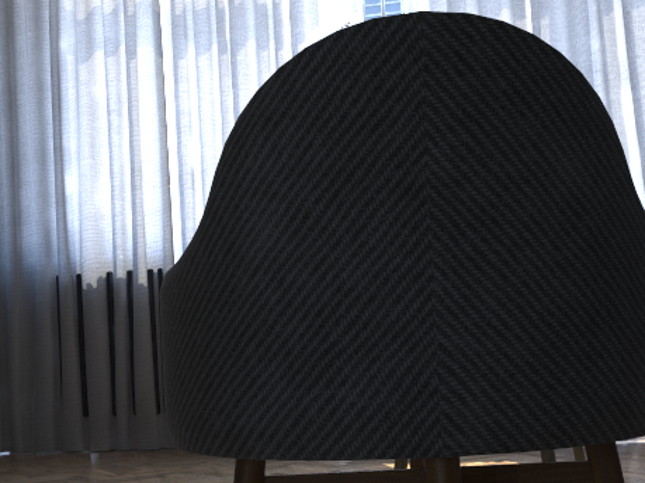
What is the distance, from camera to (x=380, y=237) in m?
1.29

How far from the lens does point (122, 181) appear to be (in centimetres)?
517

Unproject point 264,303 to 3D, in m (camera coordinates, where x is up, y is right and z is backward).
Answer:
(-0.07, -0.06, -1.35)

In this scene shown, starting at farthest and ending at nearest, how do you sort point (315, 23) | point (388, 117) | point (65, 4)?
1. point (65, 4)
2. point (315, 23)
3. point (388, 117)

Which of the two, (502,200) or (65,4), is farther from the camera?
(65,4)

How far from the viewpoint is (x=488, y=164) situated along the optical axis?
1292 mm

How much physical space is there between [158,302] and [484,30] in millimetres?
3945

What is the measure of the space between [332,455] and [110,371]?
155 inches

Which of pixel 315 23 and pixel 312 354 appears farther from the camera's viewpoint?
pixel 315 23

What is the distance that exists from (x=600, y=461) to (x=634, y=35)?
10.9ft

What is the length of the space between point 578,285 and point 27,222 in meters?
4.23

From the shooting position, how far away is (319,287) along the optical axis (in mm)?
1315

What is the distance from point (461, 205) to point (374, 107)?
136mm

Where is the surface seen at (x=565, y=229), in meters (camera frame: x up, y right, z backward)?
(0.01, 0.26, -1.33)

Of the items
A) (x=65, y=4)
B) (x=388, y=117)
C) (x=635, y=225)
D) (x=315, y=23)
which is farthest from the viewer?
(x=65, y=4)

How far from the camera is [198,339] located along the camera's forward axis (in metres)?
1.43

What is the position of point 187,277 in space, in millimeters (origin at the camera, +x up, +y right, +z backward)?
(-42, -157, -1445)

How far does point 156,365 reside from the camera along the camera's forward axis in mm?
5081

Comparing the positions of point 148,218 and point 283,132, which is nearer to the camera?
point 283,132

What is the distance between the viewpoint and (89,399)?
16.8 ft

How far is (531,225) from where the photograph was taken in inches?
51.6

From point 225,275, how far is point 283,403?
0.16 m

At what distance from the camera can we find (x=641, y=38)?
4562 millimetres
